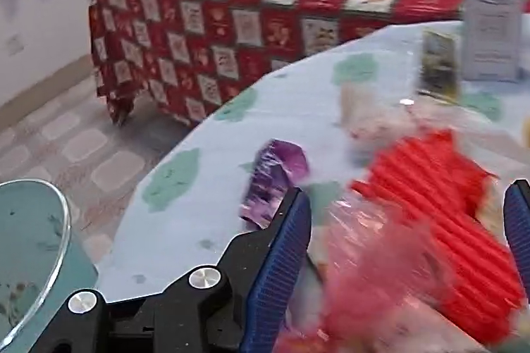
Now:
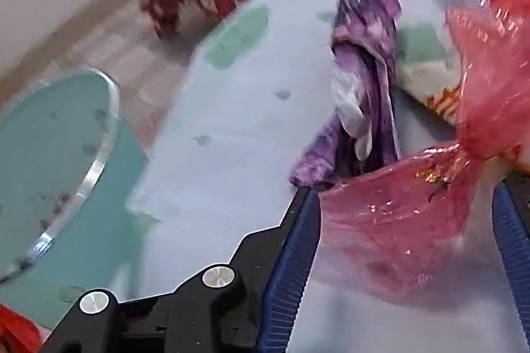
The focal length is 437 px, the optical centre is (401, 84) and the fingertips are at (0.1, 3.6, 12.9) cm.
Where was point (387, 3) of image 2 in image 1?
[295, 169]
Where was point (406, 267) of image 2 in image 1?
out of view
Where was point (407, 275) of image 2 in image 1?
out of view
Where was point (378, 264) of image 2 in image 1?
out of view
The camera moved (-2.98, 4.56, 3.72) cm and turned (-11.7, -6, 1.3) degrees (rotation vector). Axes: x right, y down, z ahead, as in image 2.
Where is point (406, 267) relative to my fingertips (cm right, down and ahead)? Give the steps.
Same point in image 1: out of view, so can't triangulate
Depth ≈ 13.6 cm
Right of the camera ≈ 0.2 cm
Down from the camera ≈ 6.1 cm
Offset = (right, down, depth) − fingertips = (0.2, 6.1, 13.6) − (0.1, 3.6, 12.9) = (0.1, 2.5, 0.7) cm
Between the fingers? no
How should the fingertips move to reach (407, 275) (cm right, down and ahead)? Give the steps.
Same point in image 1: out of view, so can't triangulate
Depth ≈ 13.7 cm
Right of the camera ≈ 0.2 cm
Down from the camera ≈ 6.5 cm
Offset = (right, down, depth) − fingertips = (0.2, 6.5, 13.7) − (0.1, 3.6, 12.9) = (0.1, 2.9, 0.8) cm
Between the fingers? no
